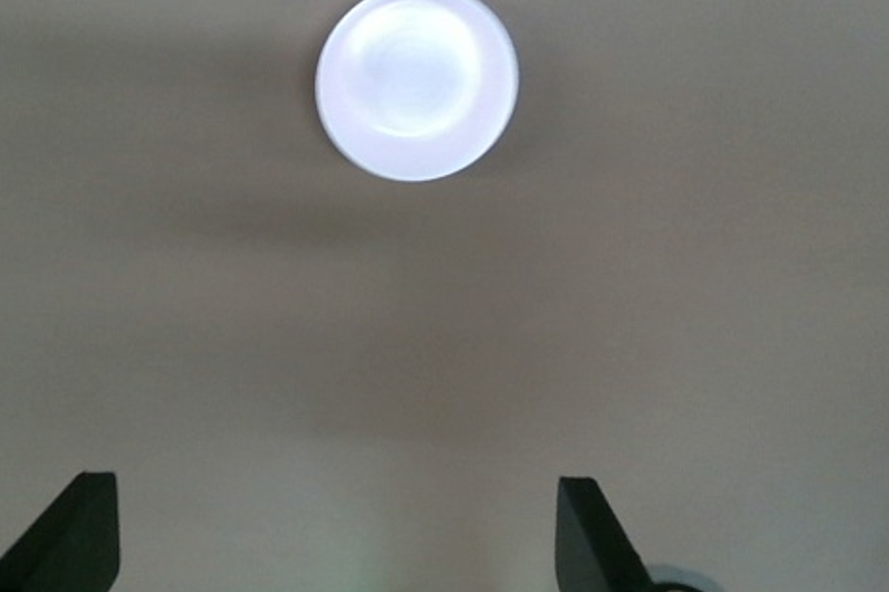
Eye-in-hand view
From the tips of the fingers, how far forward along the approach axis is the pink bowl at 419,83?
roughly 0.336 m

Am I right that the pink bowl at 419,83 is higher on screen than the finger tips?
yes

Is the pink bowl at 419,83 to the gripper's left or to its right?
right

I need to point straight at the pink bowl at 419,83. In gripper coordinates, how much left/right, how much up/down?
right: 0.030 m, up: 0.115 m

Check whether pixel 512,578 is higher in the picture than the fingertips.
no

